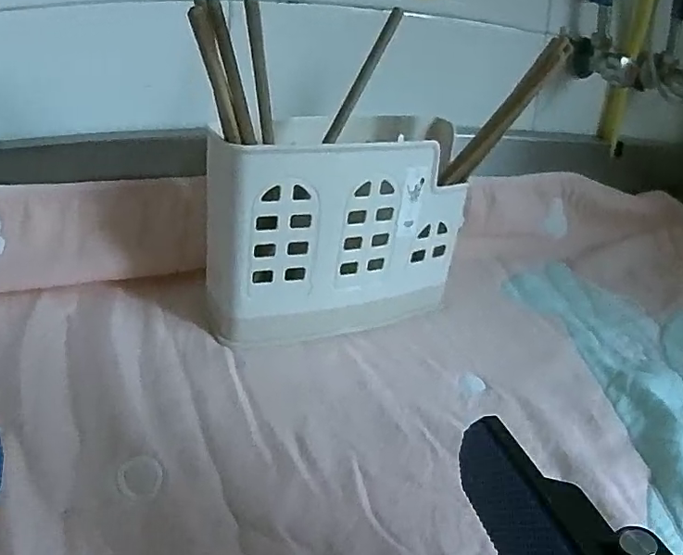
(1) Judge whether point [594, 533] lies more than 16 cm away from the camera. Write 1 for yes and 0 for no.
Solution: 0
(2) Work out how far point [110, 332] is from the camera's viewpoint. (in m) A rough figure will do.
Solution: Looks like 0.38 m.
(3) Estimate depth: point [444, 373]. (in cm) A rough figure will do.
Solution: About 39 cm.
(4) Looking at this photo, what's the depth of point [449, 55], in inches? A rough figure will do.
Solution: Roughly 20 in.
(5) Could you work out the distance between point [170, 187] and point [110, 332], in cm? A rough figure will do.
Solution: It comes to 12 cm.
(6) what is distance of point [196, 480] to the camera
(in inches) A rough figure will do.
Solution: Estimated at 11 in.
